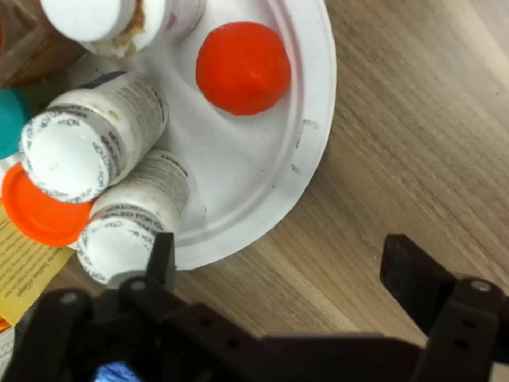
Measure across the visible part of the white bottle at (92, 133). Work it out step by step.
Actual span ≈ 4.2 cm
Opposite edges: (61, 96), (127, 174)
Span in pixels = √((127 - 61)² + (174 - 96)²) = 102 px
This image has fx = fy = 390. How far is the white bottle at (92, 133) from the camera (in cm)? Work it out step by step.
Depth = focal length × actual span / span in pixels = 390 × 4.2 / 102 = 16.1 cm
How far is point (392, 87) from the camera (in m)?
0.203
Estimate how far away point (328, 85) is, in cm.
18.8
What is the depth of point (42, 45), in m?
0.152
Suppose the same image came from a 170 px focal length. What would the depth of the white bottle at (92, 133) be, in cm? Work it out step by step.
Depth = focal length × actual span / span in pixels = 170 × 4.2 / 102 = 7.0 cm
